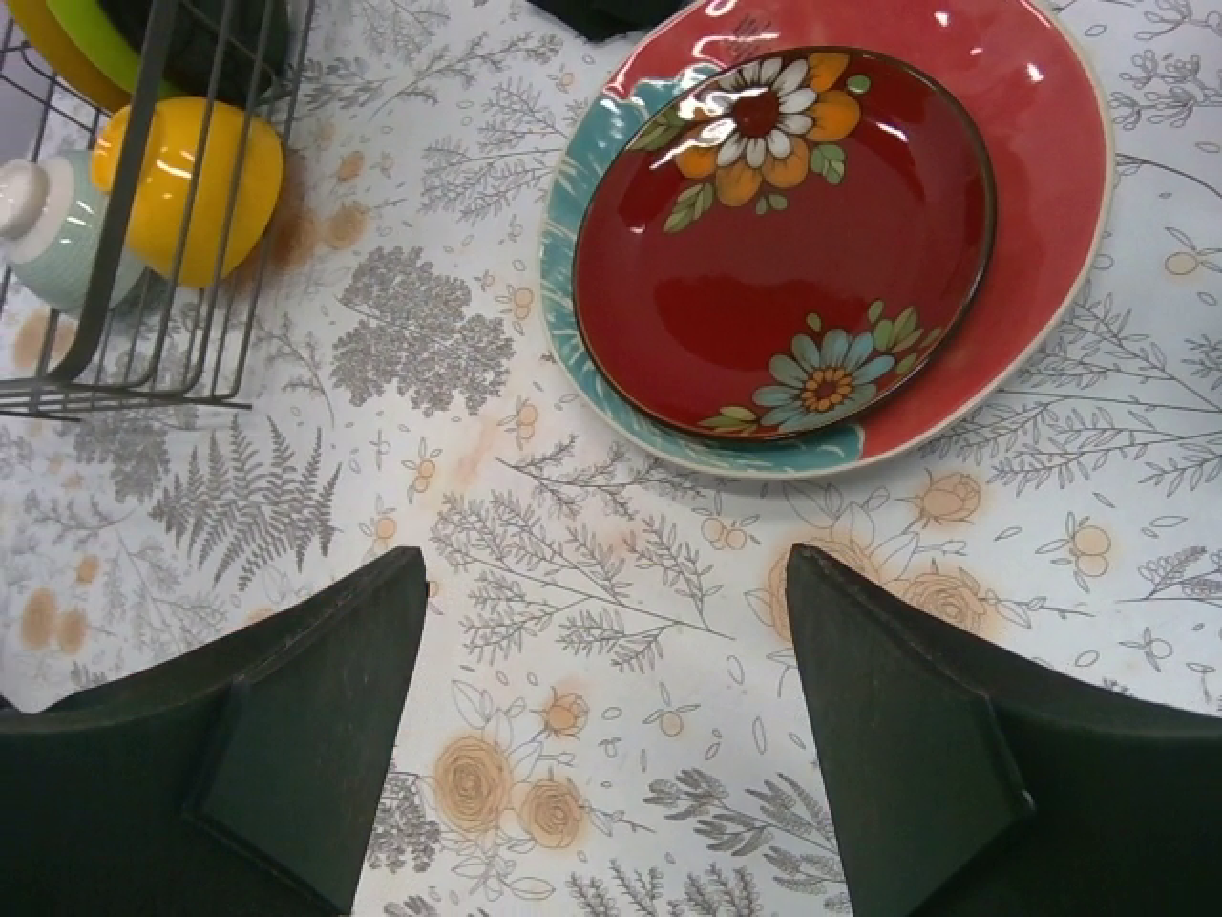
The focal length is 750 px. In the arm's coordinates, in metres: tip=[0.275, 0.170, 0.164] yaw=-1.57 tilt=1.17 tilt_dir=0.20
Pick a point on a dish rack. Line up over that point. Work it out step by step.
Dish rack: at (188, 362)
Spot straight below the gripper: (786, 609)
Gap right in the image ≈ -0.331 m
Gap up in the image ≈ 0.148 m
Image right, in the arm's axes = (cos(yaw), sin(yaw)) = (cos(-1.57), sin(-1.57)) = (0.001, -1.000)
Image up, in the arm's axes = (-sin(yaw), cos(yaw)) = (1.000, 0.001)
Move = gap right × image right + gap up × image up = -0.331 × (0.001, -1.000) + 0.148 × (1.000, 0.001) = (0.148, 0.331) m
Goal = tip + move = (0.275, 0.170) + (0.148, 0.331) = (0.423, 0.501) m
Distance to move = √(0.148² + 0.331²) = 0.363 m
Lined up already (within 0.02 m)? 0.363 ≥ 0.02, so no
